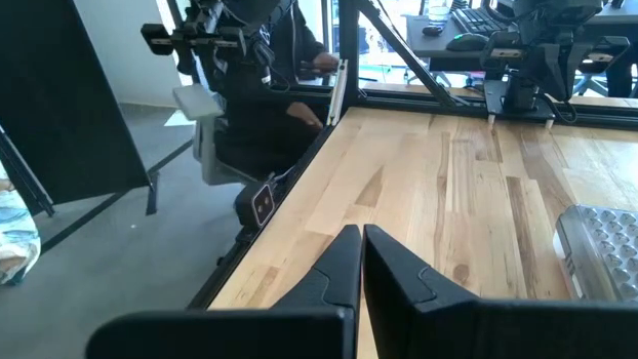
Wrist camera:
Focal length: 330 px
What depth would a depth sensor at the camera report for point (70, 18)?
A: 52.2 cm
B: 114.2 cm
B

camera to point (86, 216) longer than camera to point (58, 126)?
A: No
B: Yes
B

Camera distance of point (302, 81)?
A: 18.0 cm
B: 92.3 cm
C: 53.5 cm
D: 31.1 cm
B

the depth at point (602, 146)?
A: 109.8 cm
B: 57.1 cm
B

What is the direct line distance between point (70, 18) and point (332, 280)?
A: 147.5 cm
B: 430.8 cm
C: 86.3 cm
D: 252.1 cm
A

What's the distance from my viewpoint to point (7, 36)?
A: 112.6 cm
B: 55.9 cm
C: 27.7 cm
A

